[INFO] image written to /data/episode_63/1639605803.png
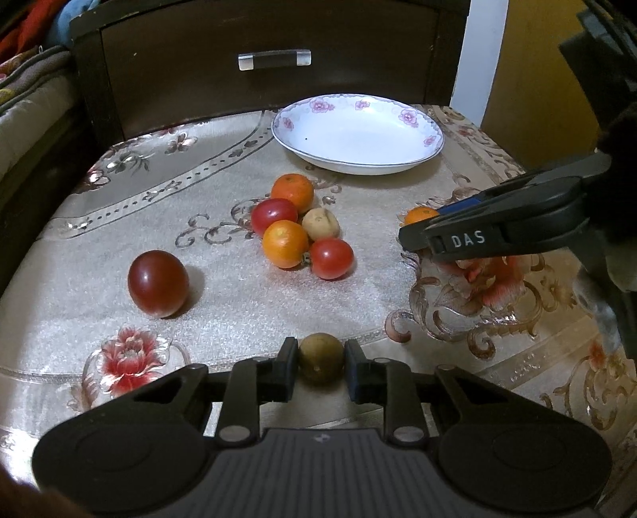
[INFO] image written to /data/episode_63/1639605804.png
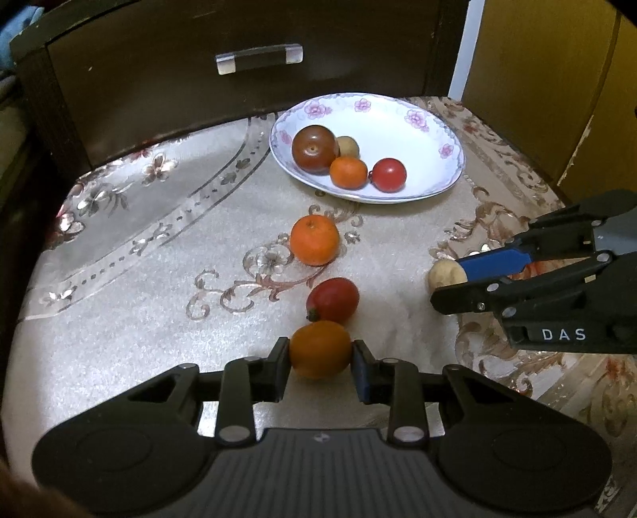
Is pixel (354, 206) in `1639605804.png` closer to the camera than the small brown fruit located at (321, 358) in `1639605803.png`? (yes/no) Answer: no
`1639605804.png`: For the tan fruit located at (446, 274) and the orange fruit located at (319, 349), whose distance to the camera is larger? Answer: tan fruit
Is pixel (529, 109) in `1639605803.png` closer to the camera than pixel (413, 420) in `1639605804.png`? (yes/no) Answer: no
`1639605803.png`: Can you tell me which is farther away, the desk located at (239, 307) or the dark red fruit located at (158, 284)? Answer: desk
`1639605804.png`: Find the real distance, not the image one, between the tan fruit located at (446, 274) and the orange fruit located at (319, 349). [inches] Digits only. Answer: 3.7
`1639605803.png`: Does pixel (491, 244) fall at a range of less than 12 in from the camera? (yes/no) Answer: yes
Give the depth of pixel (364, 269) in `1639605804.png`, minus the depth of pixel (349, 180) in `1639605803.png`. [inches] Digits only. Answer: -2.3
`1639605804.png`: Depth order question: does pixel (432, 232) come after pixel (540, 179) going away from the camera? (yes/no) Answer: no
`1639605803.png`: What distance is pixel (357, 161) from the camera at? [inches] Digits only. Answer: 11.1
